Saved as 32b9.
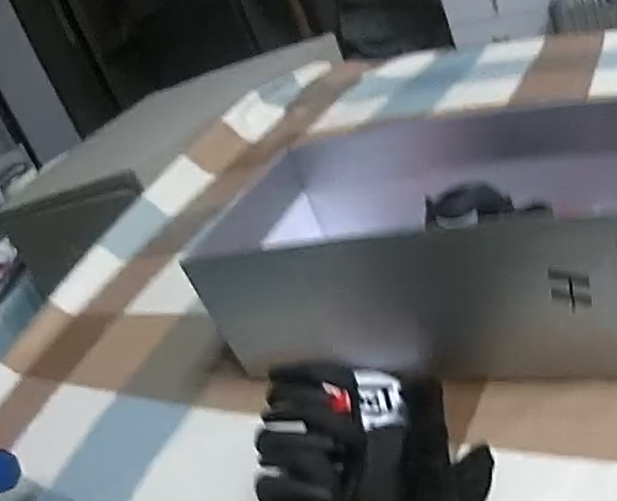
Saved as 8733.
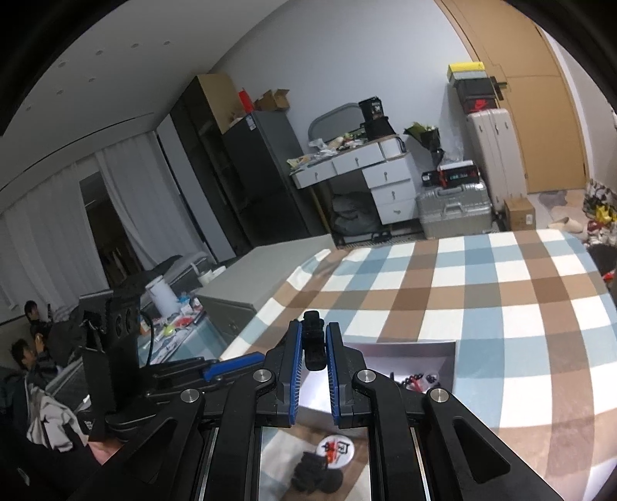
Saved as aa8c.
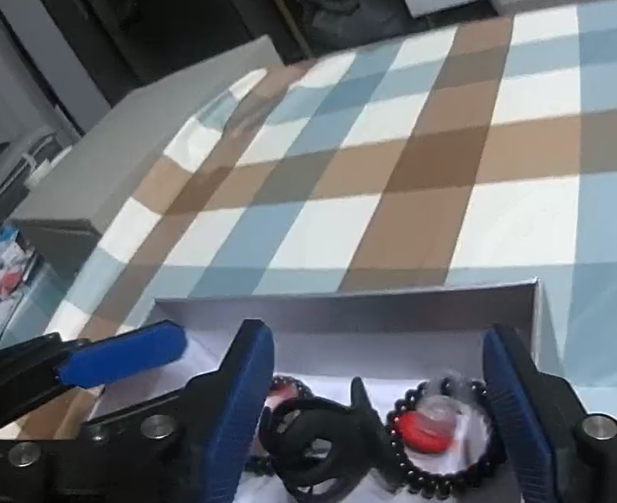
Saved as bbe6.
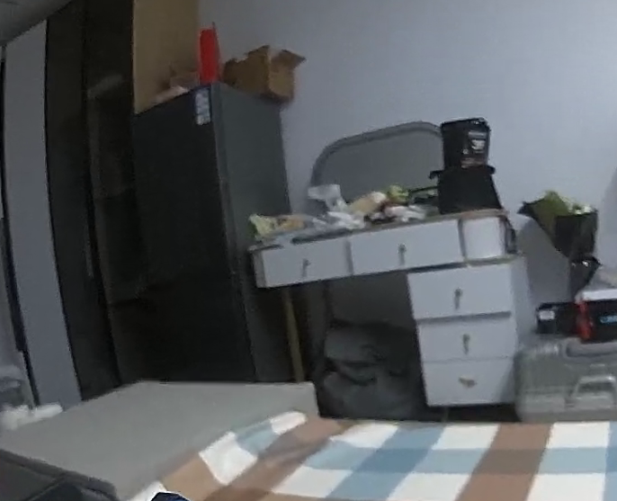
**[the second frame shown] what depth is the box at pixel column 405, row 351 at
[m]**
The depth is 0.239 m.

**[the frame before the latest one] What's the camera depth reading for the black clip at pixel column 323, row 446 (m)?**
Close to 0.161 m.

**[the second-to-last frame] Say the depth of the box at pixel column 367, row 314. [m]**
0.171 m, roughly.

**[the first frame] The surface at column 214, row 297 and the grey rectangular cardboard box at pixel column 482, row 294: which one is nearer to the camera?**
The grey rectangular cardboard box at pixel column 482, row 294 is the nearer one.

